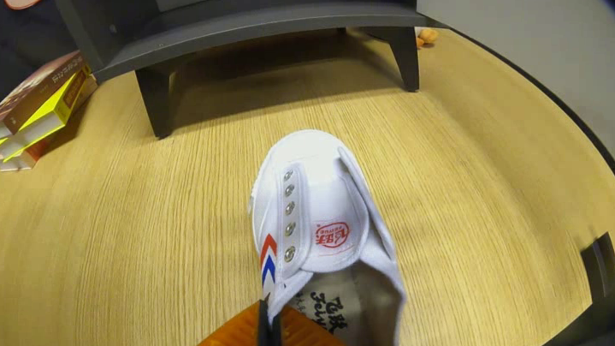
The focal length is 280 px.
The wooden table at (127, 250): less than 17 cm from camera? nope
What's the z-distance of the grey shoe cabinet at (247, 2) from the camera? ~32.7 cm
Depth of the spot at (138, 185) from the viewer? ~27.1 cm
At what distance from the camera does the spot at (221, 257) appear? ~21.2 cm
I'd like to know which is nearer the camera: the spot at (195, 74) or the spot at (409, 267). the spot at (409, 267)
The spot at (375, 136): how much farther than the spot at (279, 329)? ~18.7 cm
What's the range from the camera to the spot at (264, 130)? ~31.3 cm
